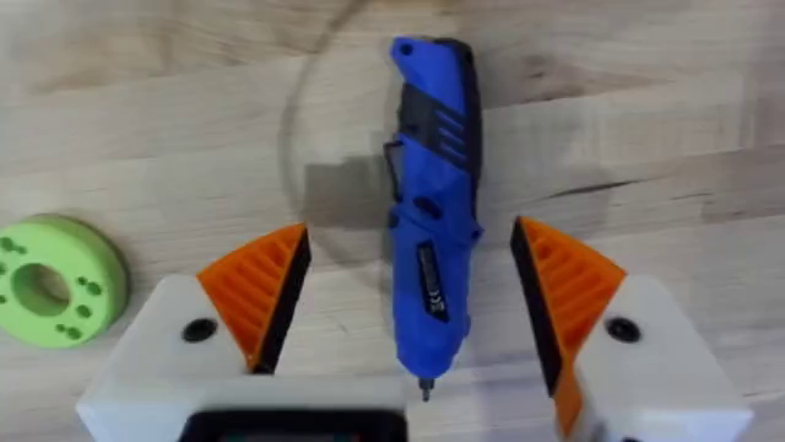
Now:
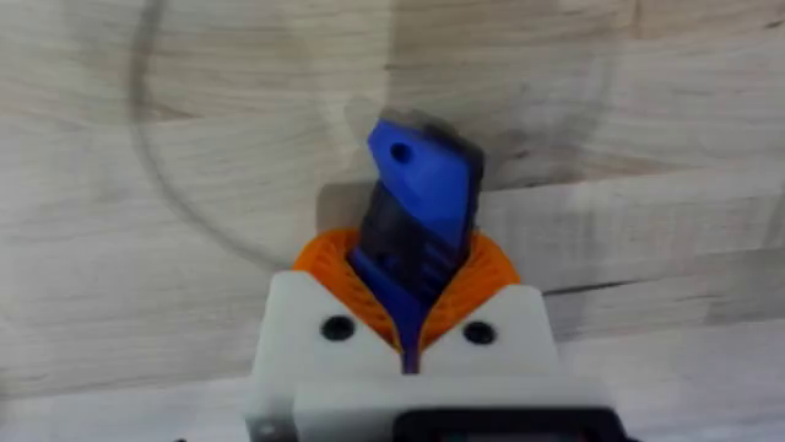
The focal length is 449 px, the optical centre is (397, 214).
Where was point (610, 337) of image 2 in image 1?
[623, 233]
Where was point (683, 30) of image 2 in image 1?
out of view
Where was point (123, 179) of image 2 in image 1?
[262, 100]
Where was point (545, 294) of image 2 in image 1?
[566, 192]
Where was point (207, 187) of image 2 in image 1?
[318, 105]
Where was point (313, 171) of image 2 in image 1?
[391, 91]
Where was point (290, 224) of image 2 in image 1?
[373, 133]
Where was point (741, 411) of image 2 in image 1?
[751, 313]
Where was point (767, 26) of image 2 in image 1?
out of view
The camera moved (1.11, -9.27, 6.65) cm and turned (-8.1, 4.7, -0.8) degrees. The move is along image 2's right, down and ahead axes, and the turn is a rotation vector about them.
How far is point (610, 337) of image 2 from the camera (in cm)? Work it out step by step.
Same point in image 1: (623, 233)
Lens distortion: small
With the camera's turn undone = (623, 233) rotated by (8.1, -4.7, 0.8) degrees = (579, 173)
Disparity in y = 173 − 337 = -164 px
Pixels from centre = 173 − 214 = -41 px
Depth = (focal length × move down − pixels from centre × move ahead) / disparity = (449 × (-9.27) − (-41) × 6.65) / (-164) = (-4162.23 − (-272.65)) / (-164) = -3889.58 / (-164) = 23.7 cm
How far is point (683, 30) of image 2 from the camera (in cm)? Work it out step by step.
Same point in image 1: out of view, so can't triangulate
Estimated depth ≈ 17.0 cm
